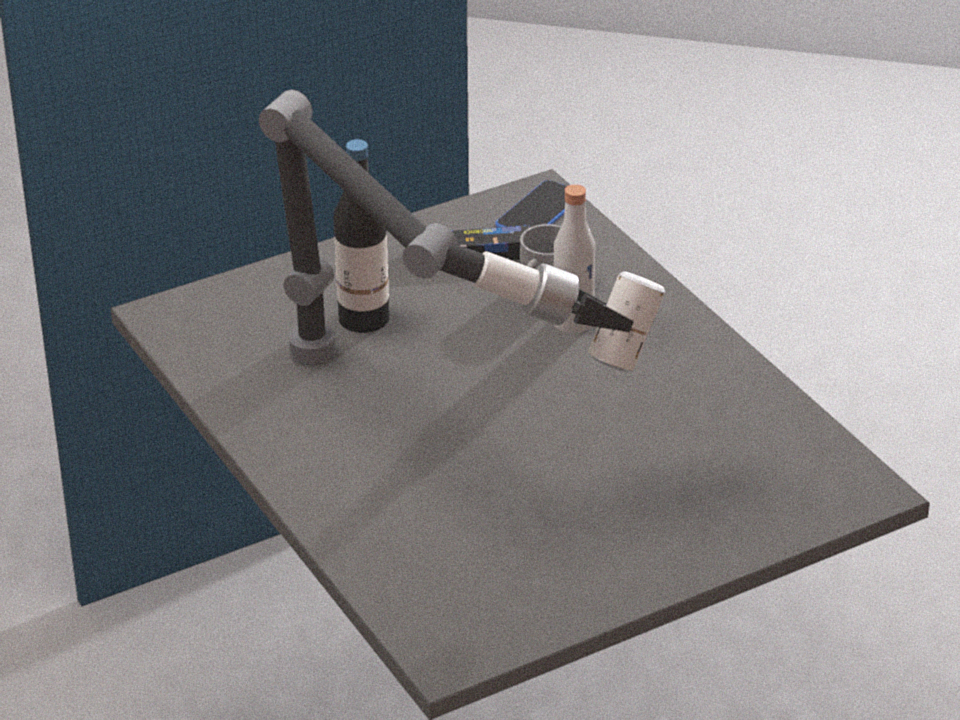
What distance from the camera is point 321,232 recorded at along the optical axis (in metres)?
4.379

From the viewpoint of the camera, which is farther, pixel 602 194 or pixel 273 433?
pixel 602 194

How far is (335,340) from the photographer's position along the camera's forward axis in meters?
3.749

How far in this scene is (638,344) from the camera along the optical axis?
11.229 feet

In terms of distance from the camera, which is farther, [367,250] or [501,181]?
[501,181]

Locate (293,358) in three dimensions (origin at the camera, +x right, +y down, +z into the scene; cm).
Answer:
(-27.1, -0.2, 374.4)

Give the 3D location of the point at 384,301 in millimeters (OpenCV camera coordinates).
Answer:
(-141, -86, 3790)

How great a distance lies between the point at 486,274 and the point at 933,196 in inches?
96.98

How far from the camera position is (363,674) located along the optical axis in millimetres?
4403

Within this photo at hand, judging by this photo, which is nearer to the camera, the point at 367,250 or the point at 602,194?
the point at 367,250

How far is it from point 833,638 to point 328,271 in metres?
1.294

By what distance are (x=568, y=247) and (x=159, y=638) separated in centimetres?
121.3

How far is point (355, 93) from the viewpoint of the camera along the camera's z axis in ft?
13.979

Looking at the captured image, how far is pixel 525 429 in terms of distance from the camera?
3.612 metres

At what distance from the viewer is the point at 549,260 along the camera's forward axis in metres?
3.819

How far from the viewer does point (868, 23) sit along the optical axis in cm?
603.3

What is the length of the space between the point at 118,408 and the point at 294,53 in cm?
68.5

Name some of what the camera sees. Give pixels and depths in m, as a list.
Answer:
- phone (537,207): 4.057 m
